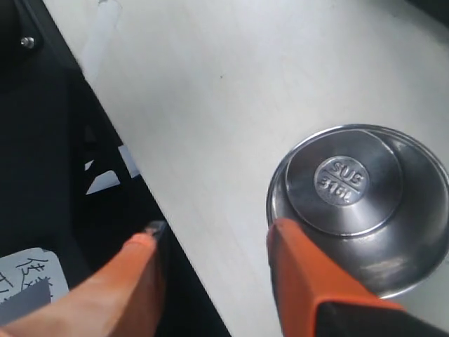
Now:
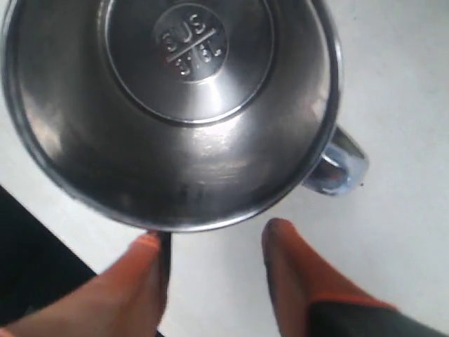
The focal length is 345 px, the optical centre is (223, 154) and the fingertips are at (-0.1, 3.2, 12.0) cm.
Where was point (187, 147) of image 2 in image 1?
[342, 253]
